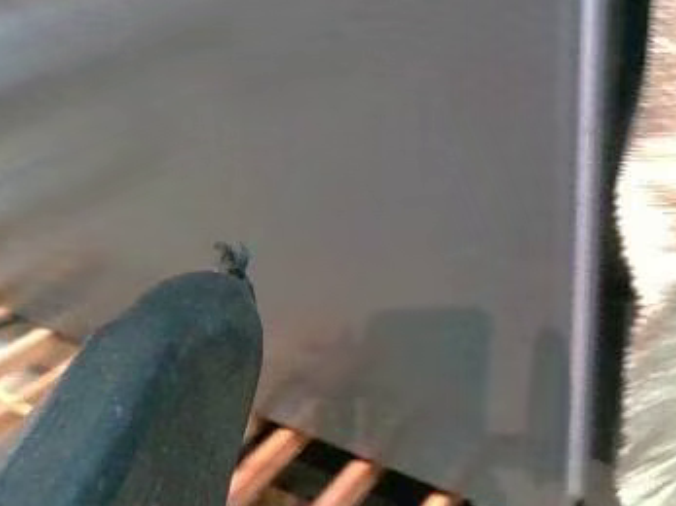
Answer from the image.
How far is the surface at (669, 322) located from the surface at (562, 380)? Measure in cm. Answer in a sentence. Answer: The segment joining the surface at (669, 322) and the surface at (562, 380) has a length of 4.0 centimeters.
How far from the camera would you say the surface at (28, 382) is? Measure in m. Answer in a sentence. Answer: The distance from the camera to the surface at (28, 382) is 0.507 meters.
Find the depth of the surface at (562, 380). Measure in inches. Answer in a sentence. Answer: The surface at (562, 380) sits 9.5 inches from the camera.
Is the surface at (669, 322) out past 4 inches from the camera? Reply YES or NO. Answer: YES
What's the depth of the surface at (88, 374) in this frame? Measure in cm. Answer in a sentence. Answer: The surface at (88, 374) is at a depth of 7.2 centimeters.
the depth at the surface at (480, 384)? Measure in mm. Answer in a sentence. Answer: The surface at (480, 384) lies at roughly 269 millimeters from the camera.
